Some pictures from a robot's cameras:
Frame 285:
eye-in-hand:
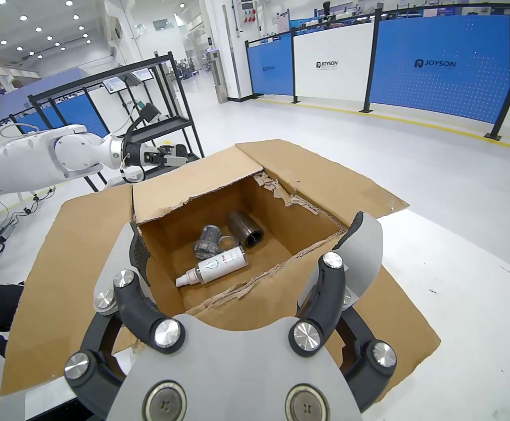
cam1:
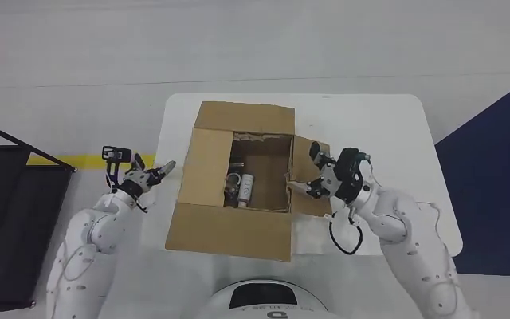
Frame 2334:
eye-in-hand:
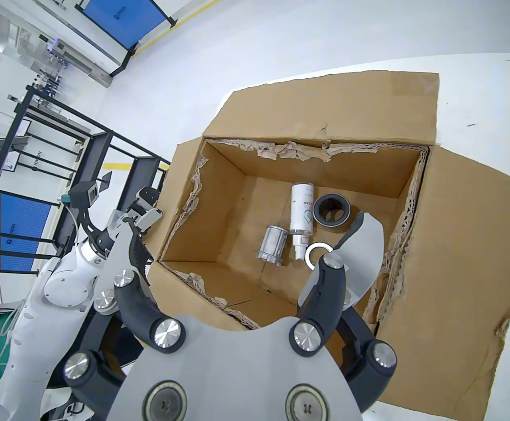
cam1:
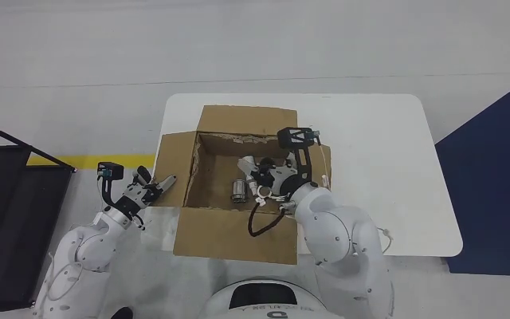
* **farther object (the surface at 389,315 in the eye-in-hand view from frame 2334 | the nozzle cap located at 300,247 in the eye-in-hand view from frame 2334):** The nozzle cap located at 300,247 in the eye-in-hand view from frame 2334.
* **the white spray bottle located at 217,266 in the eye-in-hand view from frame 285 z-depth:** 34 centimetres.
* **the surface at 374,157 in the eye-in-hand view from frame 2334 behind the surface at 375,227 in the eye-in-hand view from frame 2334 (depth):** 12 centimetres.
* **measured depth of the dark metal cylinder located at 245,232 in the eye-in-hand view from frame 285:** 37 centimetres.
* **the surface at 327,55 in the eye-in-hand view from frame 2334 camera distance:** 123 centimetres.
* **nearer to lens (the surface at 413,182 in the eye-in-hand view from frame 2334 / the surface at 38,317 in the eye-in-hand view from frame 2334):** The surface at 413,182 in the eye-in-hand view from frame 2334.
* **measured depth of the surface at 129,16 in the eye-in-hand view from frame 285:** 376 centimetres.
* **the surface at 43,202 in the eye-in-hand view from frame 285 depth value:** 232 centimetres.
